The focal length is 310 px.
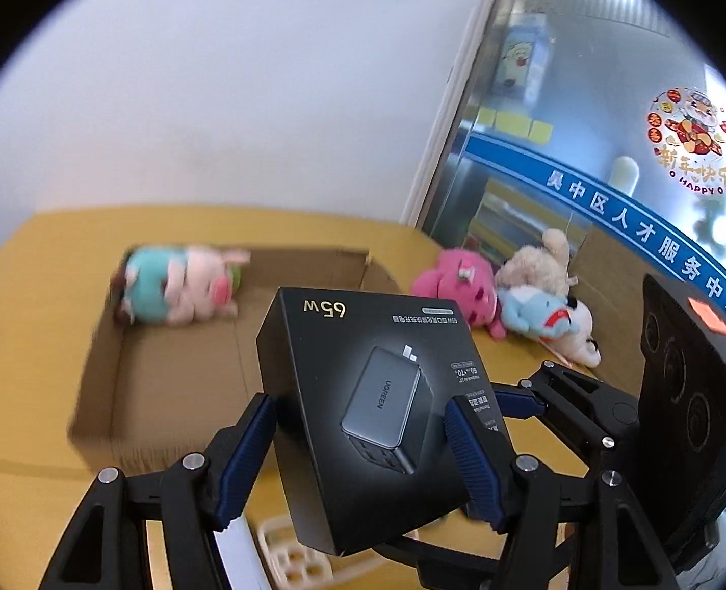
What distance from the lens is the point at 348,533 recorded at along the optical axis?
0.083m

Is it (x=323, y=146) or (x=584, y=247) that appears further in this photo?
(x=323, y=146)

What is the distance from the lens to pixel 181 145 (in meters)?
0.690

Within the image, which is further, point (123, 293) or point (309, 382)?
point (123, 293)

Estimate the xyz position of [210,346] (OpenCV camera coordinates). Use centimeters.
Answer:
(-19.9, 6.5, 37.2)

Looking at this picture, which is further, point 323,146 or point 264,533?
point 323,146

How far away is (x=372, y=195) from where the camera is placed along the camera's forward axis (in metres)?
1.058

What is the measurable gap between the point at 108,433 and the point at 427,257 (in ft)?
2.889

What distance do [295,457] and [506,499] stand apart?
0.239 ft

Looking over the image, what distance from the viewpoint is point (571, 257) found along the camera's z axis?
72.8cm

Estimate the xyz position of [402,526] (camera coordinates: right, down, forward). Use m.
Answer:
(0.015, 0.084, 0.091)

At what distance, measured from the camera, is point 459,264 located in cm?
60.5

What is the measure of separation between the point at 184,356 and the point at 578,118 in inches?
42.36

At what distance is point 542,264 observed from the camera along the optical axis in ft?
2.114

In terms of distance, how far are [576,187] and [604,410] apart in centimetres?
81.2

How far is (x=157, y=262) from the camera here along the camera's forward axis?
1.102 ft

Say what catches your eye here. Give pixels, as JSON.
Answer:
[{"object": "large curved yellow wooden table", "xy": [17, 319]}, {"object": "glass partition", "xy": [587, 131]}]

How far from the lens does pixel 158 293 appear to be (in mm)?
339
